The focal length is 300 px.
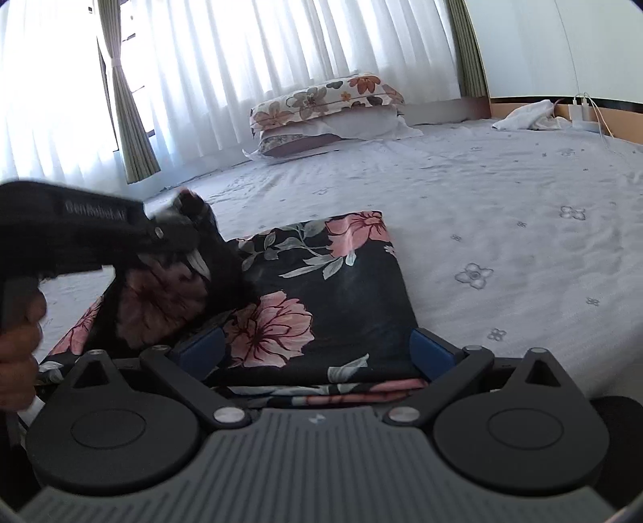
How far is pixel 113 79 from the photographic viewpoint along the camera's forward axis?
4.600 feet

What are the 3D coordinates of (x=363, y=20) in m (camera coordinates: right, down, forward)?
(0.276, -1.456, 1.414)

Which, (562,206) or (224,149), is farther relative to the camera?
(224,149)

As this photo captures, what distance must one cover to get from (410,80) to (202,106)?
4.337 ft

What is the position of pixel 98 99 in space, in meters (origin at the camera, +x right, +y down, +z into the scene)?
(-1.541, -1.102, 1.459)

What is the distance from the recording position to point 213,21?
4.597 feet

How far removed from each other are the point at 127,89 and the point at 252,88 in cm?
88.7

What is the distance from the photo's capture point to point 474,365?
74mm

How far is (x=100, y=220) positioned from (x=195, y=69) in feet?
6.512

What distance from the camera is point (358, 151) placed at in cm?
107.7

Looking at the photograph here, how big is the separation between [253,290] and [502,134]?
98.2 centimetres

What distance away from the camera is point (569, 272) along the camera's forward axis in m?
0.180

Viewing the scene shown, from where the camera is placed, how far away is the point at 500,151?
0.628m

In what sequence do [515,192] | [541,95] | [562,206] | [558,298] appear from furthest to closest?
[541,95] → [515,192] → [562,206] → [558,298]

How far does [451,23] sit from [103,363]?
217.9cm

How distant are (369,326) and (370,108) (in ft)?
4.209

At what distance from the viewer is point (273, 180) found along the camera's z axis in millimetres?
913

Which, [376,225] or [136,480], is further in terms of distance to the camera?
[376,225]

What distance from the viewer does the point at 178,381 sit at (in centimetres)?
6.7

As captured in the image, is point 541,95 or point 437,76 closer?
point 541,95

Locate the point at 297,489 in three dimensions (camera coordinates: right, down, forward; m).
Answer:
(-0.003, 0.037, 0.037)

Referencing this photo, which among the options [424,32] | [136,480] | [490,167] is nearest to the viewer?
[136,480]

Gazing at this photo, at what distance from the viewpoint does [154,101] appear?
1623mm
